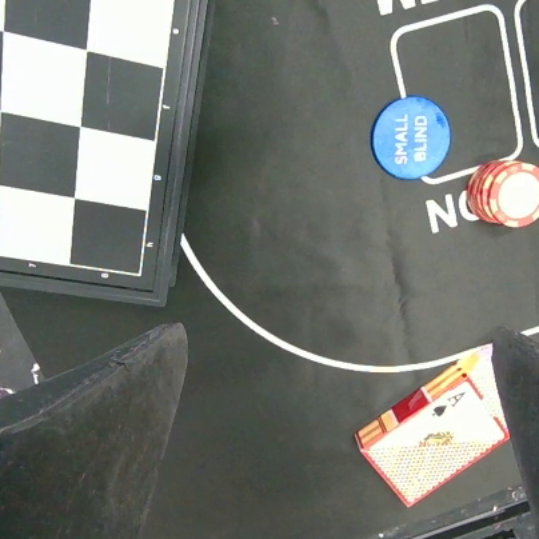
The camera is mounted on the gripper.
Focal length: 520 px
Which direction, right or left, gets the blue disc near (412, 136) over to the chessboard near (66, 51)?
Left
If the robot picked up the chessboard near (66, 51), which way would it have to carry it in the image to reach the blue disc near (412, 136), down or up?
Down
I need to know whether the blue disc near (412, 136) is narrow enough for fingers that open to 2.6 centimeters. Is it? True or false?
False
